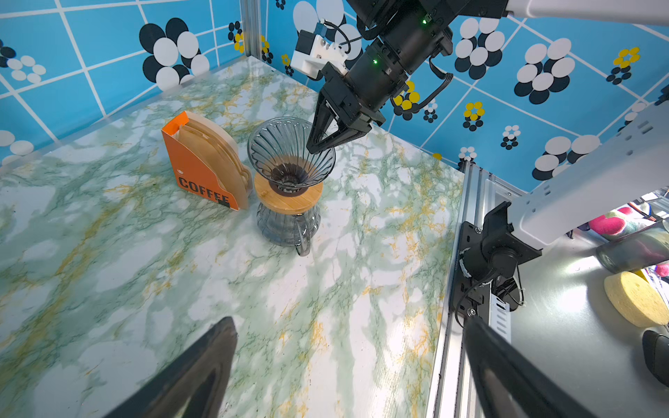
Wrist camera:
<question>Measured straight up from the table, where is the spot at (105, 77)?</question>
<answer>4.6 centimetres.</answer>
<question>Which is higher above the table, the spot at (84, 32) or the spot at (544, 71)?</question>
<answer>The spot at (544, 71).</answer>
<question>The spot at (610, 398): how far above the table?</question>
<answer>0.0 centimetres.</answer>
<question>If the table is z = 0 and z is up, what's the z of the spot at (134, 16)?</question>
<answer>12.3 centimetres.</answer>
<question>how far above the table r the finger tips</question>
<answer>28.6 centimetres.</answer>
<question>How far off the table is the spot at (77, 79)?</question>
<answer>5.7 centimetres.</answer>
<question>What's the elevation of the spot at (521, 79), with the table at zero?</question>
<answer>21.9 centimetres.</answer>
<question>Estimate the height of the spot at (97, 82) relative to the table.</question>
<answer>4.2 centimetres.</answer>
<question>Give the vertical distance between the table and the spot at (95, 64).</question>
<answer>7.1 centimetres.</answer>
